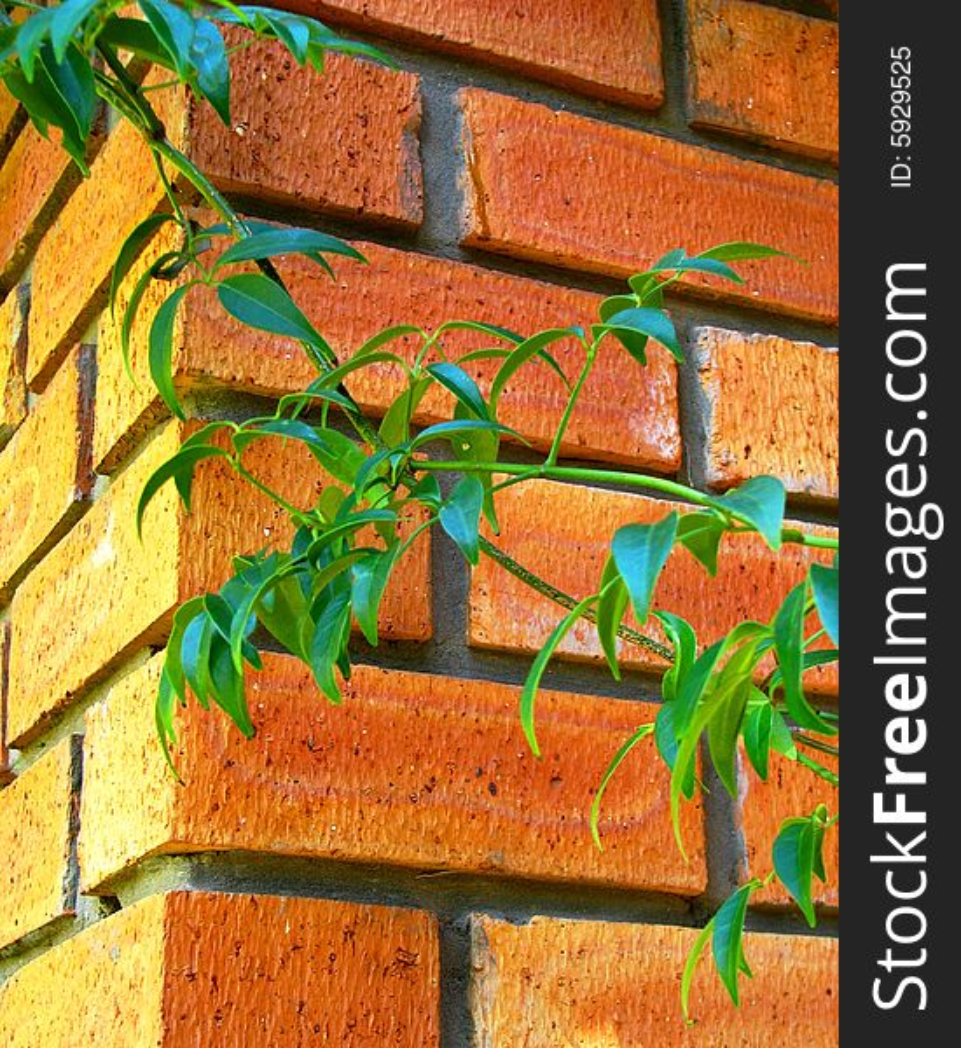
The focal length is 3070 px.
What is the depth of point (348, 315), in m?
1.294
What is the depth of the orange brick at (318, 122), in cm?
128.9
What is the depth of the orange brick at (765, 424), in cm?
135.5
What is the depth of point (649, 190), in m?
1.354
